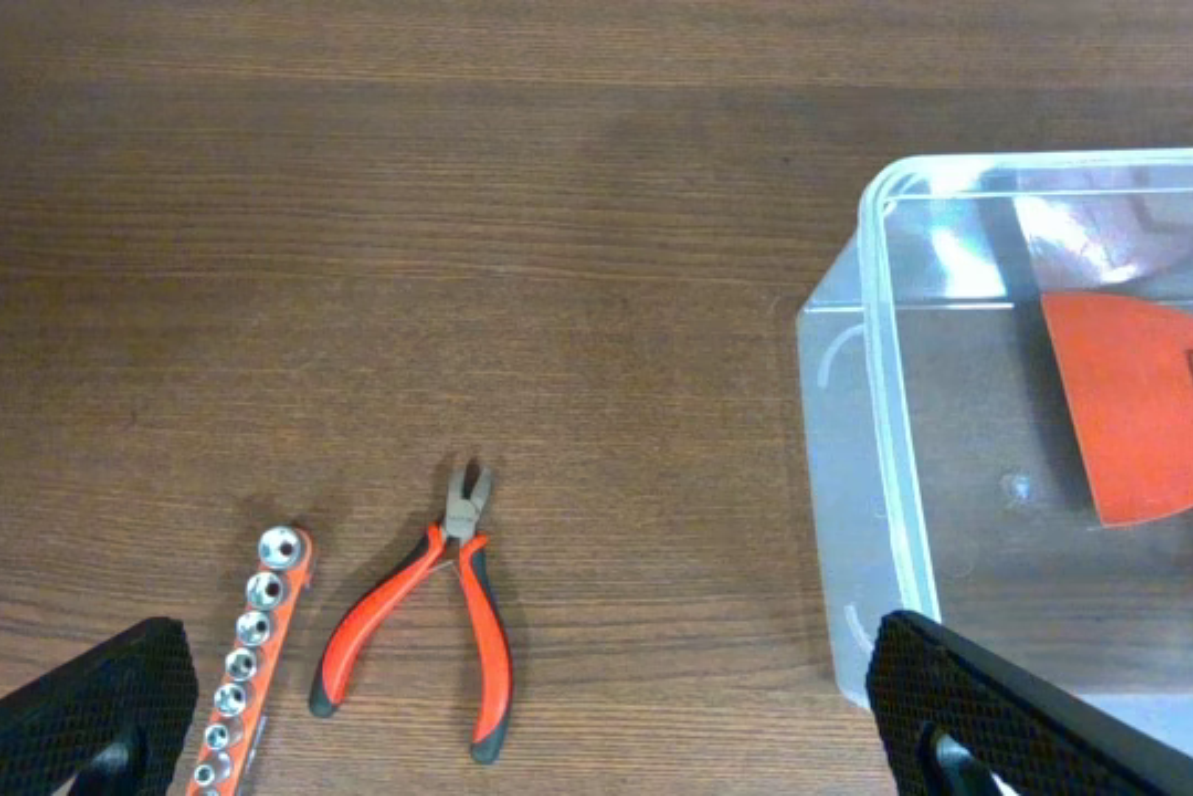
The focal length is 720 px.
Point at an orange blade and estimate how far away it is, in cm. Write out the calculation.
Position in the image: (1156, 452)
Edges: (1130, 299), (1182, 509)
Size in the image = √((1182 - 1130)² + (509 - 299)²) = 216 px
True size ≈ 8.7 cm
Distance = focal length · true size / size in the image = 720 · 8.7 / 216 = 29.0 cm
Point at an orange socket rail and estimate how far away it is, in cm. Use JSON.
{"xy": [233, 732], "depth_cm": 25.9}
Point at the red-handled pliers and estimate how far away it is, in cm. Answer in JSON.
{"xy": [454, 529], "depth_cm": 28.4}
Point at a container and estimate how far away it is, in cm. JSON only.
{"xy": [959, 531], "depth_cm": 28.9}
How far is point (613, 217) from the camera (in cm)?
33.0
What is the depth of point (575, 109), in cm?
34.6
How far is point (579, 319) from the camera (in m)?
0.317
